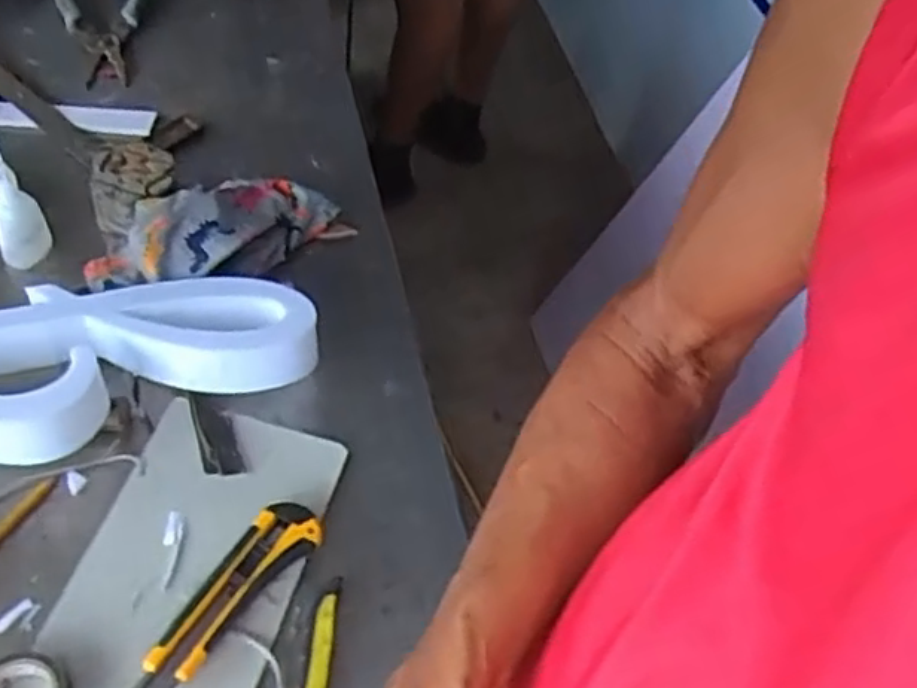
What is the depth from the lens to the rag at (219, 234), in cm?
75.8
